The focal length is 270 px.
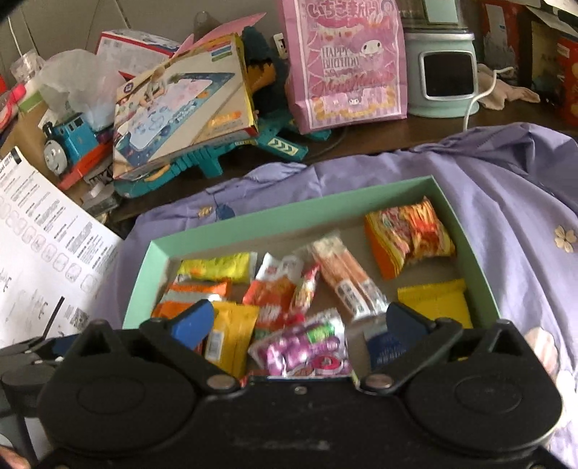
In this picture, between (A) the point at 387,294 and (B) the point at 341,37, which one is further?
(B) the point at 341,37

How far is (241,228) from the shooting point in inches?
12.84

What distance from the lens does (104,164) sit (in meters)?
0.594

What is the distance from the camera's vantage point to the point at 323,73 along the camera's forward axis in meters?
0.356

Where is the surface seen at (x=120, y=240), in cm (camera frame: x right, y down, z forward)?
(-44.4, 0.4, 56.2)

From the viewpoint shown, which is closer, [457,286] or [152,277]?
[457,286]

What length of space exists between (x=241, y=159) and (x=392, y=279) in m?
0.365

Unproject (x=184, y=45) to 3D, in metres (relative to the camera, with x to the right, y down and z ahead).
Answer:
(-0.294, -0.496, 0.512)

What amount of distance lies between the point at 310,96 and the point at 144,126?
0.325 metres

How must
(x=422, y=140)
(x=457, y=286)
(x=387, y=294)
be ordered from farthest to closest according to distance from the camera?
(x=422, y=140), (x=387, y=294), (x=457, y=286)

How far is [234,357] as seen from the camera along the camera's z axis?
24.0cm

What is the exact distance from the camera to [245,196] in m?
0.422

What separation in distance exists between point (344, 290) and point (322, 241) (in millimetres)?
70

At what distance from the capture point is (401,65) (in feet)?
1.221

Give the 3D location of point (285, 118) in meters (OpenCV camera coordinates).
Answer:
(-0.026, -0.230, 0.477)

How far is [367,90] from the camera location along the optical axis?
1.318 feet

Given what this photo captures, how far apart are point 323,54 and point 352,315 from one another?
1.164 feet

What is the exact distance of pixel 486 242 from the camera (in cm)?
25.5

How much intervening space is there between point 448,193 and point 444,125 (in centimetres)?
20.1

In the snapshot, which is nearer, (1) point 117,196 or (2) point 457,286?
(2) point 457,286

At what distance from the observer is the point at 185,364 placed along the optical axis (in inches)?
2.38

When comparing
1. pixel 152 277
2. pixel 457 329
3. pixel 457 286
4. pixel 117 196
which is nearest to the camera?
pixel 457 329

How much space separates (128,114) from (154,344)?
0.568 metres
